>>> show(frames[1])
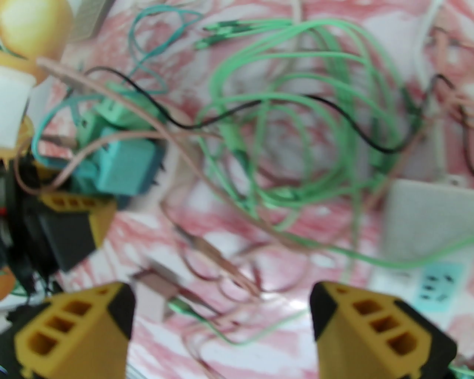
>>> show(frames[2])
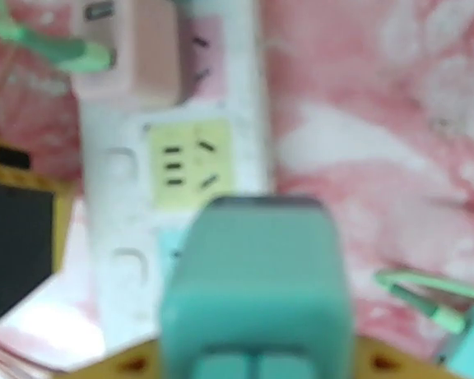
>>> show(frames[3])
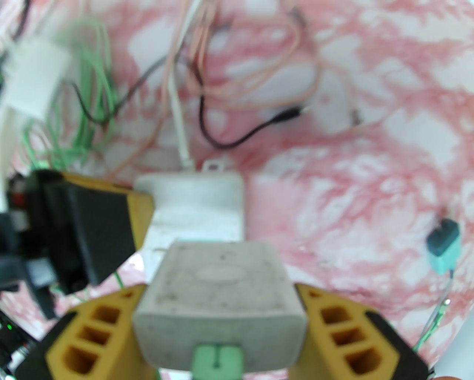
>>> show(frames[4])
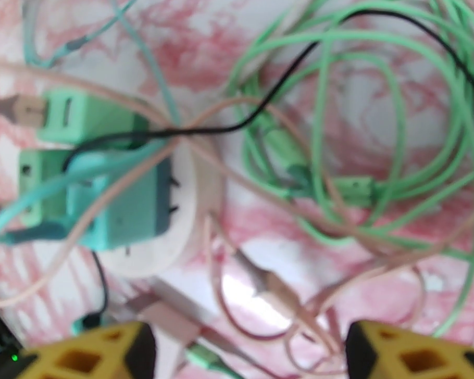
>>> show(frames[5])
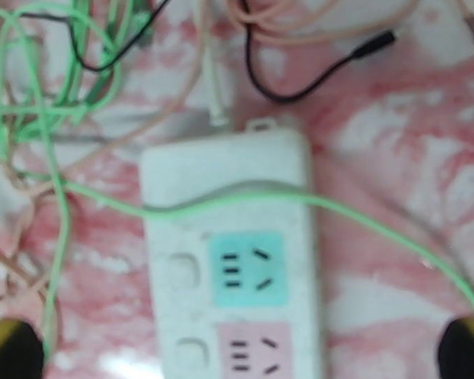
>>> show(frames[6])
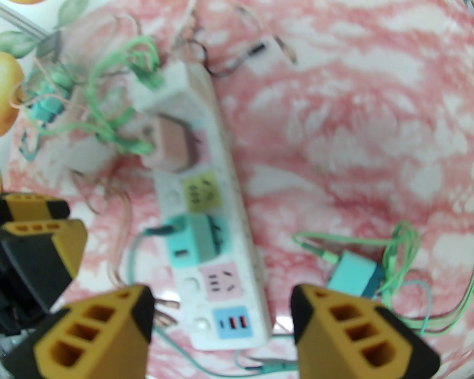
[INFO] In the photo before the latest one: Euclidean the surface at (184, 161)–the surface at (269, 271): 6.2 cm
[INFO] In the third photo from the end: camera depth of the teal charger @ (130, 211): 14.6 cm
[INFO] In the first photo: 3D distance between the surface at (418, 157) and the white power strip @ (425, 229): 5.3 cm
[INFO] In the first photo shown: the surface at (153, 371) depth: 24.6 cm
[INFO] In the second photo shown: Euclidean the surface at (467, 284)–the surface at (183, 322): 19.4 cm
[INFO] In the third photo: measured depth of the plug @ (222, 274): 8.5 cm
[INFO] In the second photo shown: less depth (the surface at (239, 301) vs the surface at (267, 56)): the surface at (239, 301)
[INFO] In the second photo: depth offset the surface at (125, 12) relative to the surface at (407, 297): -4.8 cm
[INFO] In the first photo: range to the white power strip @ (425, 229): 9.7 cm
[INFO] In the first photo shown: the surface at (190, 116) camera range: 21.3 cm
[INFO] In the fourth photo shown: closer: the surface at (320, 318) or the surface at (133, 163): the surface at (133, 163)
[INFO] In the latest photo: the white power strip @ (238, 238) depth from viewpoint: 20.7 cm
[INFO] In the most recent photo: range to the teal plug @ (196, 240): 17.7 cm
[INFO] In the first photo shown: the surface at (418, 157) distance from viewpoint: 12.3 cm
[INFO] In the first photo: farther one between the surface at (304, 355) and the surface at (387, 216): the surface at (304, 355)
